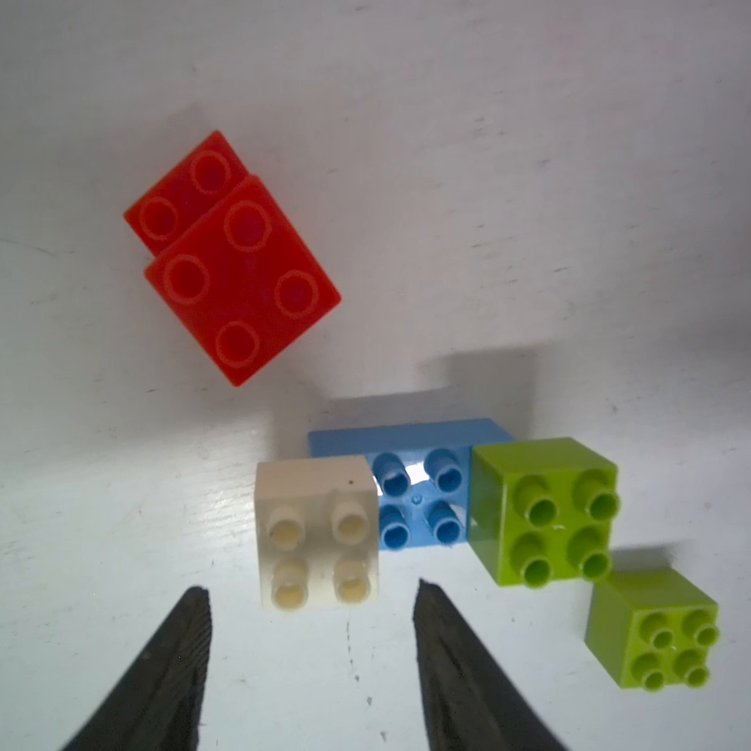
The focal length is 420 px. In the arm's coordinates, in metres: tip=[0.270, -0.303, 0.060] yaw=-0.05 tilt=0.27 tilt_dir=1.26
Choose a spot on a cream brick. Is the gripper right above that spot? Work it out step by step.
Cream brick: at (317, 531)
Going straight down, the gripper lands at: (314, 573)
Error right in the picture ≈ 0.001 m
Error up in the picture ≈ 0.011 m
Picture right, in the arm's axes = (cos(yaw), sin(yaw)) = (cos(-0.05), sin(-0.05)) = (0.999, -0.050)
Picture up, in the arm's axes = (-sin(yaw), cos(yaw)) = (0.050, 0.999)
Move = error right * picture right + error up * picture up = 0.001 * (0.999, -0.050) + 0.011 * (0.050, 0.999) = (0.002, 0.011) m
Target = tip + move = (0.270, -0.303) + (0.002, 0.011) = (0.272, -0.292) m
Length of the move = sqrt(0.002^2 + 0.011^2) = 0.011 m
Lined up (within 0.02 m)? 0.011 < 0.02, so yes
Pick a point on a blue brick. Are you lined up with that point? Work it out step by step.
Blue brick: at (417, 500)
Going straight down, the gripper lands at: (314, 573)
Error right in the picture ≈ 0.034 m
Error up in the picture ≈ 0.007 m
Picture right, in the arm's axes = (cos(yaw), sin(yaw)) = (cos(-0.05), sin(-0.05)) = (0.999, -0.050)
Picture up, in the arm's axes = (-sin(yaw), cos(yaw)) = (0.050, 0.999)
Move = error right * picture right + error up * picture up = 0.034 * (0.999, -0.050) + 0.007 * (0.050, 0.999) = (0.034, 0.005) m
Target = tip + move = (0.270, -0.303) + (0.034, 0.005) = (0.304, -0.298) m
Length of the move = sqrt(0.034^2 + 0.005^2) = 0.034 m
Lined up (within 0.02 m)? 0.034 >= 0.02, so no
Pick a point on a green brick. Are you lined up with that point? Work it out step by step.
Green brick: at (544, 511)
Going straight down, the gripper lands at: (314, 573)
Error right in the picture ≈ 0.061 m
Error up in the picture ≈ 0.012 m
Picture right, in the arm's axes = (cos(yaw), sin(yaw)) = (cos(-0.05), sin(-0.05)) = (0.999, -0.050)
Picture up, in the arm's axes = (-sin(yaw), cos(yaw)) = (0.050, 0.999)
Move = error right * picture right + error up * picture up = 0.061 * (0.999, -0.050) + 0.012 * (0.050, 0.999) = (0.062, 0.009) m
Target = tip + move = (0.270, -0.303) + (0.062, 0.009) = (0.332, -0.294) m
Length of the move = sqrt(0.062^2 + 0.009^2) = 0.063 m
Lined up (within 0.02 m)? 0.063 >= 0.02, so no
